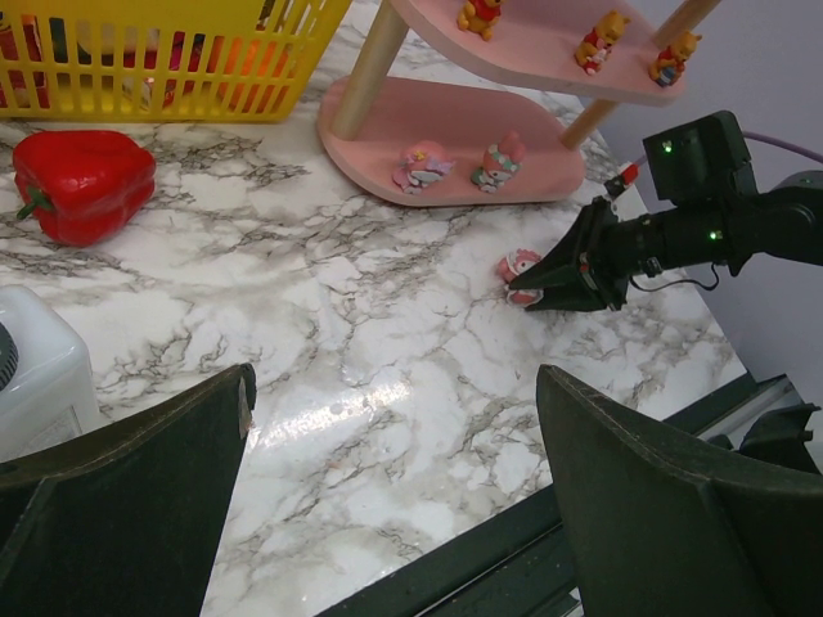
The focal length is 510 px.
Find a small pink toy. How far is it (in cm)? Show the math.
Location: (425, 166)
Opposite edges: (395, 181), (445, 151)
Size in pixels = sqrt((445 - 395)^2 + (181 - 151)^2) = 58 px
Actual size ≈ 6.1 cm
Distance from the camera = focal length * actual size / size in pixels = 510 * 6.1 / 58 = 53.6 cm
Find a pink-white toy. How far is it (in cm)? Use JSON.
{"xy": [521, 260], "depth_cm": 56.4}
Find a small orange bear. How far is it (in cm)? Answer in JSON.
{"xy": [666, 70], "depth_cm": 52.6}
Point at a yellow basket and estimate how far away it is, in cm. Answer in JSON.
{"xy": [104, 61], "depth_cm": 38.7}
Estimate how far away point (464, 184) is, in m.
0.578
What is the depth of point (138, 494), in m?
0.088
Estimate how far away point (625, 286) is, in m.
0.514
